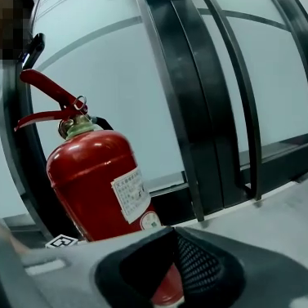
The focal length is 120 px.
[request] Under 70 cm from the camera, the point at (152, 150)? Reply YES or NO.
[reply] YES
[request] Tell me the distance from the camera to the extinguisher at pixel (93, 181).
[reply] 13.5 cm
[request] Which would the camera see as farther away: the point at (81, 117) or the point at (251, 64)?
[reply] the point at (251, 64)
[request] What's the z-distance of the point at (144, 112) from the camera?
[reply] 41.8 cm
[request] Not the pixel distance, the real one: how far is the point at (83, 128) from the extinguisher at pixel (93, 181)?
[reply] 7.5 cm
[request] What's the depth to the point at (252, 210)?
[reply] 36.9 cm
